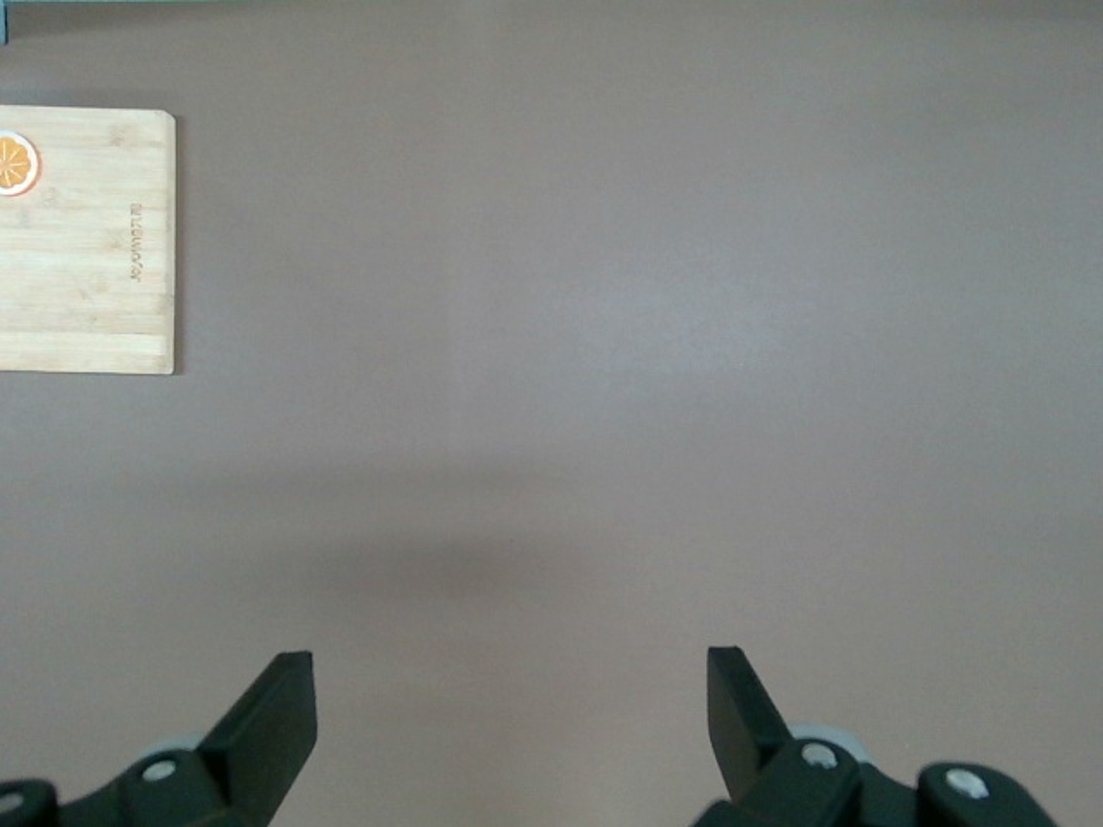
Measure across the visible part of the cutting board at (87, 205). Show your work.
Actual span ≈ 23.8 cm
Opposite edges: (87, 109), (87, 371)
Span in the image = 371 − 109 = 262 px
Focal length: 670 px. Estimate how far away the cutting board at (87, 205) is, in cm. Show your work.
Distance from the camera = focal length × actual span / span in the image = 670 × 23.8 / 262 = 60.9 cm
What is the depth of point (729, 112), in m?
0.603
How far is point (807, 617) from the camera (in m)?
0.627
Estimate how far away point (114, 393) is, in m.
0.628
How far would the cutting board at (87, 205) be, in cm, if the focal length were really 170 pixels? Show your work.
Distance from the camera = focal length × actual span / span in the image = 170 × 23.8 / 262 = 15.4 cm
